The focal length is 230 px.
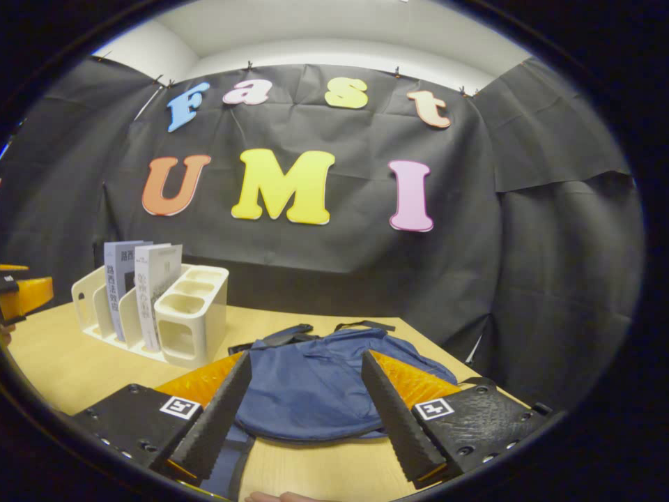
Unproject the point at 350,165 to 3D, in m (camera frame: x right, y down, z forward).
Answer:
(0.065, -0.362, 0.782)

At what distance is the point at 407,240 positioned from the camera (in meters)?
0.777

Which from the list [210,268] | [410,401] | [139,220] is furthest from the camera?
[139,220]

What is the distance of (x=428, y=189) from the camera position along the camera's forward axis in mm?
764

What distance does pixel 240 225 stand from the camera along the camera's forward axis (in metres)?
0.745

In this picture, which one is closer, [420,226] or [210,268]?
[210,268]

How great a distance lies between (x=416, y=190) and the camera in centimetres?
75.7

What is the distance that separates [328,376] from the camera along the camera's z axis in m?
0.337

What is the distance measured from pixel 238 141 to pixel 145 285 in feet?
2.427

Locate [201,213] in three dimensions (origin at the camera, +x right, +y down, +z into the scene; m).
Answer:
(-0.497, -0.169, 0.726)

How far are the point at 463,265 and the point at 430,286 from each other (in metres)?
0.166

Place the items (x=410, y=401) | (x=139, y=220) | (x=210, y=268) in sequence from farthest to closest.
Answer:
1. (x=139, y=220)
2. (x=210, y=268)
3. (x=410, y=401)

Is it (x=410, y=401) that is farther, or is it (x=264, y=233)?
(x=264, y=233)

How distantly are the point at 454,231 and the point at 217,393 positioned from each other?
2.918ft

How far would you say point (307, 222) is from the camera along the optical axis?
2.519 ft

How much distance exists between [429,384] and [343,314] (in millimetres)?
736

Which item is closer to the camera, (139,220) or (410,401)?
(410,401)

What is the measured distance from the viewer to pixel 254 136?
2.456ft

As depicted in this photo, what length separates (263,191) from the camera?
2.473 feet

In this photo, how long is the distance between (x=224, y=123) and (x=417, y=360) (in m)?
1.167

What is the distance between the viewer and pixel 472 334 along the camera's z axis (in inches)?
29.81

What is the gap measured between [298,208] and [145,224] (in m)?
0.660

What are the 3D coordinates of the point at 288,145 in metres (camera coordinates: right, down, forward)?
(-0.168, -0.467, 0.763)
